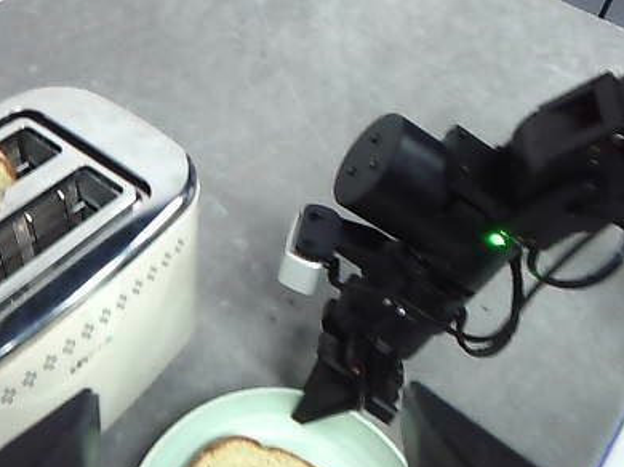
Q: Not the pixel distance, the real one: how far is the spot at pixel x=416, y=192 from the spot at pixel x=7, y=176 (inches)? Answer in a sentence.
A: Going straight from the spot at pixel x=416, y=192 to the spot at pixel x=7, y=176 covers 9.6 inches.
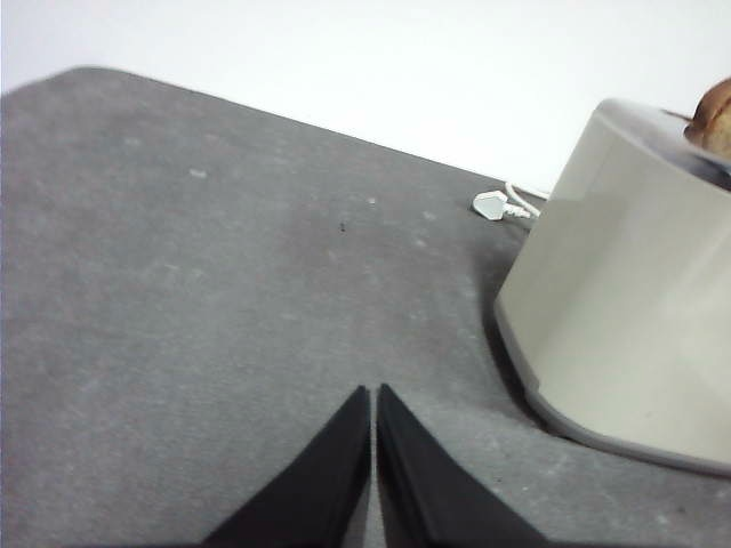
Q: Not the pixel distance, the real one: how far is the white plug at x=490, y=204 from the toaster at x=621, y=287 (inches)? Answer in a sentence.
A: Going straight from the white plug at x=490, y=204 to the toaster at x=621, y=287 covers 13.9 inches.
